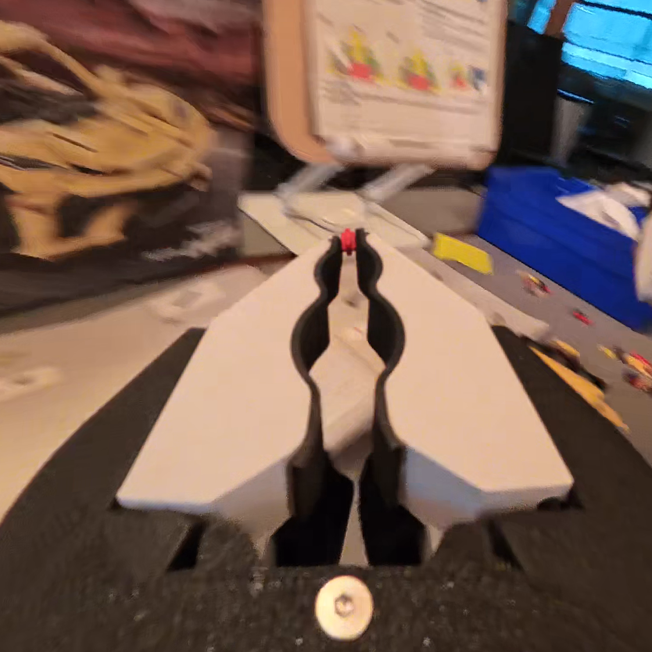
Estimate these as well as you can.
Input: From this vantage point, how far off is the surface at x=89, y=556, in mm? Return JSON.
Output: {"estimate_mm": 63}
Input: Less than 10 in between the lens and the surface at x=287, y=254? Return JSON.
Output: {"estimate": false}
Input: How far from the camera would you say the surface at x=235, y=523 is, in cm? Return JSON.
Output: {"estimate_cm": 7}
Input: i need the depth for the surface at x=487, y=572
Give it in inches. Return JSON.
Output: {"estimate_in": 2}
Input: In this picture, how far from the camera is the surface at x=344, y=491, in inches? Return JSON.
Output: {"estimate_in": 11}
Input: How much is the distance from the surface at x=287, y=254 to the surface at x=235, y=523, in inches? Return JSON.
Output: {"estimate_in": 18}
